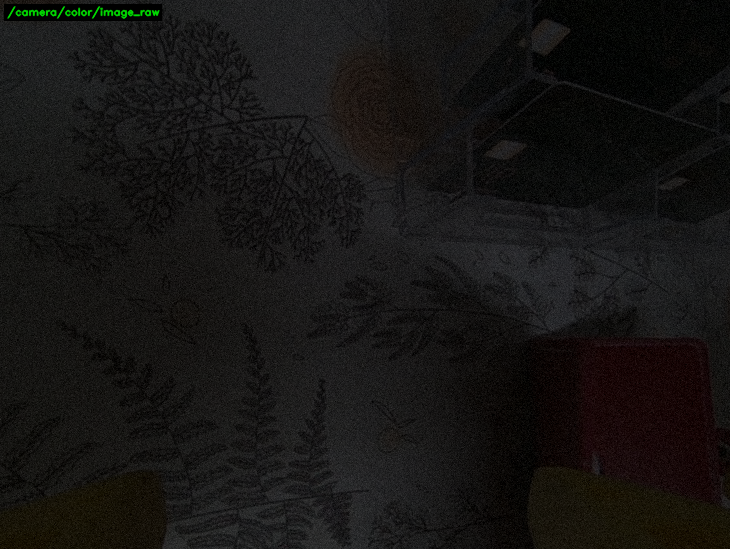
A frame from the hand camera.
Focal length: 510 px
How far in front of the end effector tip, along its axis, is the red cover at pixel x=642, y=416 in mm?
86 millimetres.
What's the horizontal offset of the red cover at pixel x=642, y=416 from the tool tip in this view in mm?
That's 114 millimetres right.
